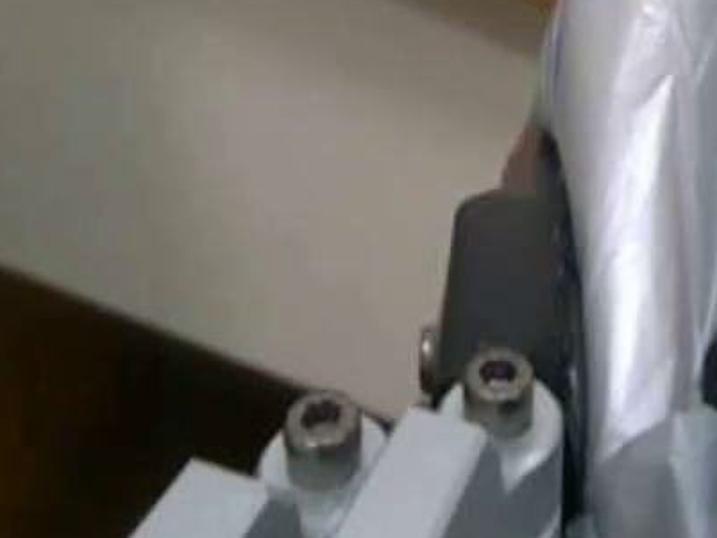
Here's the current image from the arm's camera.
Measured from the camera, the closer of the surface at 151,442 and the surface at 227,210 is the surface at 227,210.
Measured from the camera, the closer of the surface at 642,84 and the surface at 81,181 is the surface at 642,84.
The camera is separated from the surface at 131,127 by 34.6 cm.
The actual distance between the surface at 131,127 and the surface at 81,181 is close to 2.7 cm.
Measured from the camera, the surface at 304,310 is 35.4 cm away.
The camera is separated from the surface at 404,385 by 35.8 cm.
